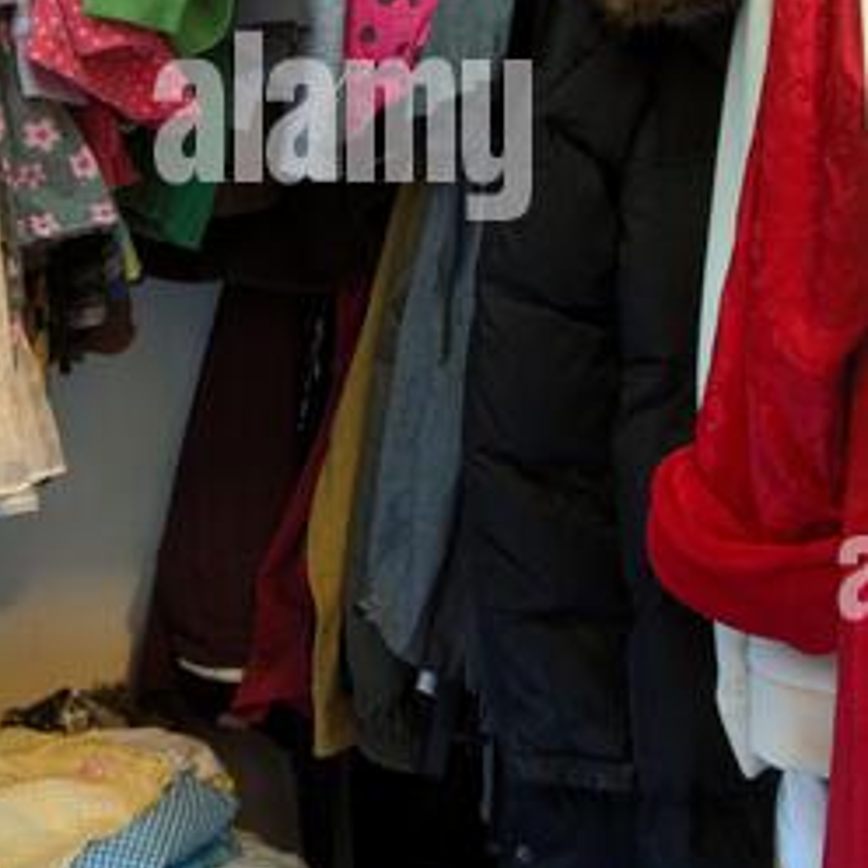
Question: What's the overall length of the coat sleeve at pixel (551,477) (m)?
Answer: about 0.563 metres

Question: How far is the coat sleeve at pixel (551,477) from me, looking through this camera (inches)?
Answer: about 64.2 inches

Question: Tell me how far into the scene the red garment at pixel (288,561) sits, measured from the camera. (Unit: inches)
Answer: about 79.1 inches

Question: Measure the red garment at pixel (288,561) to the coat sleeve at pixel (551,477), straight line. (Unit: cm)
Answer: about 46.2 centimetres

